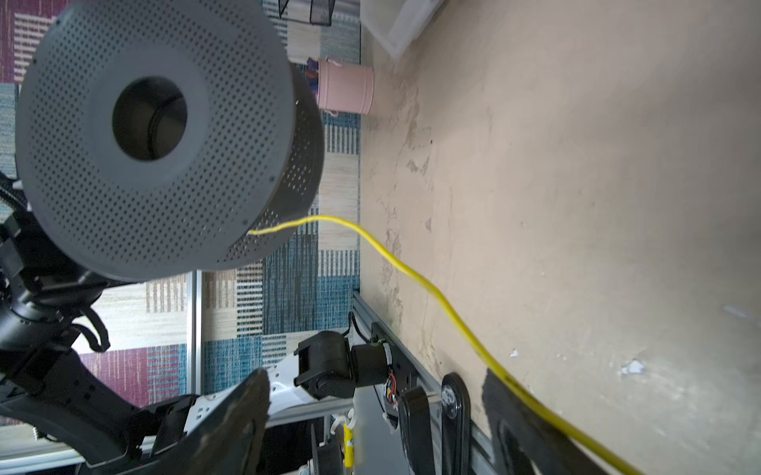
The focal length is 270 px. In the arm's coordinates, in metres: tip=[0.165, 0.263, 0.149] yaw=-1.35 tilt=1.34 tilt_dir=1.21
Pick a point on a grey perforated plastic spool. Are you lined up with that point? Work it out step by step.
Grey perforated plastic spool: pixel (141, 218)
Going straight down, the gripper lands at: (638, 350)
Error right in the image ≈ -0.098 m
Error up in the image ≈ 0.066 m
Image right, in the arm's axes = (cos(yaw), sin(yaw)) = (cos(-1.35), sin(-1.35)) = (0.219, -0.976)
Image up, in the arm's axes = (-sin(yaw), cos(yaw)) = (0.976, 0.219)
Move = error right × image right + error up × image up = -0.098 × (0.219, -0.976) + 0.066 × (0.976, 0.219) = (0.043, 0.110) m
New position = tip + move = (0.165, 0.263) + (0.043, 0.110) = (0.208, 0.373) m
Length of the move = √(0.043² + 0.110²) = 0.118 m
Lined up (within 0.02 m)? 0.118 ≥ 0.02, so no
